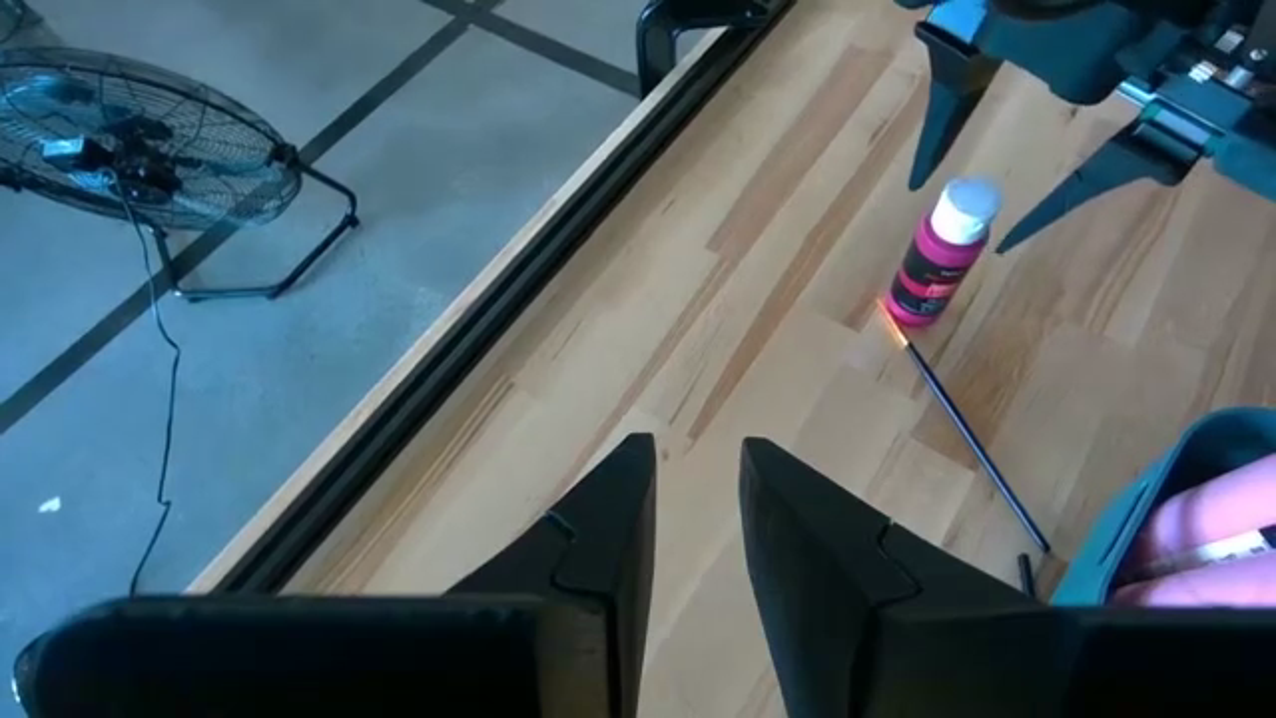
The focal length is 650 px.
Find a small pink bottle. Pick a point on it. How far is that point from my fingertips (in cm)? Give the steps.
Where the fingertips would meet: pixel (701, 477), depth ≈ 11.0 cm
Small pink bottle: pixel (950, 238), depth ≈ 31.6 cm
Forward = object depth - fingertip depth = 31.6 - 11.0 = 20.6 cm
Right of the fingertips ≈ 14.2 cm
Down from the fingertips ≈ -8.1 cm
Straight-line distance = sqrt(forward^2 + right^2 + down^2) = sqrt(20.6^2 + 14.2^2 + (-8.1)^2) = 26.3 cm
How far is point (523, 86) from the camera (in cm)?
177.6
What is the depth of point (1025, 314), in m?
0.383
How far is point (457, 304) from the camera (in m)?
0.409
